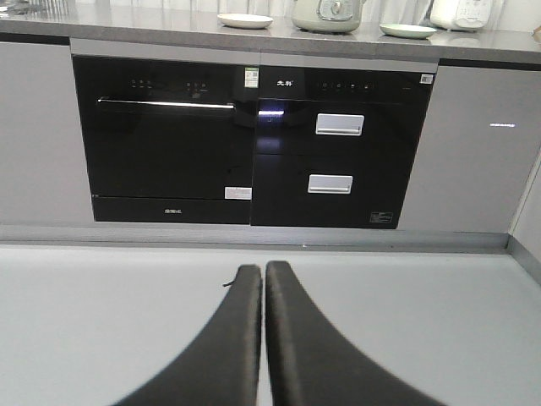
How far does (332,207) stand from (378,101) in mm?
436

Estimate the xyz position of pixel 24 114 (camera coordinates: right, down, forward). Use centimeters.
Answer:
(-75.8, -22.8, 136.1)

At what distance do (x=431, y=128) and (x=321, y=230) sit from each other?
553mm

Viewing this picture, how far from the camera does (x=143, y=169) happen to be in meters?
1.48

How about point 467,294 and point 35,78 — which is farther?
point 467,294

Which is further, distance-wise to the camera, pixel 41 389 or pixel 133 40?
pixel 133 40

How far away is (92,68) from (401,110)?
1.02m

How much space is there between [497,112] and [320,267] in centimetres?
82.6

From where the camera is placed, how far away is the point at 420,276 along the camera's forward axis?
158.7 cm

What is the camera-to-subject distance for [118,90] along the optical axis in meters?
1.35

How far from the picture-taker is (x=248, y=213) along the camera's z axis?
1.60 metres

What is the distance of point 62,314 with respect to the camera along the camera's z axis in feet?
4.26

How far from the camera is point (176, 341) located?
123.3cm

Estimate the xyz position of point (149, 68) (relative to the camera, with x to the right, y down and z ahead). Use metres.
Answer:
(-0.351, -0.367, 1.325)

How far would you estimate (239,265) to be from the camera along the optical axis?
1577 mm

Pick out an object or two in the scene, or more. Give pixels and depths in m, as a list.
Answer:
- black oven [161,139]: 1.433 m

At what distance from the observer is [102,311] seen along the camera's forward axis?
132.2cm

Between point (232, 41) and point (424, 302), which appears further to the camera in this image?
point (424, 302)
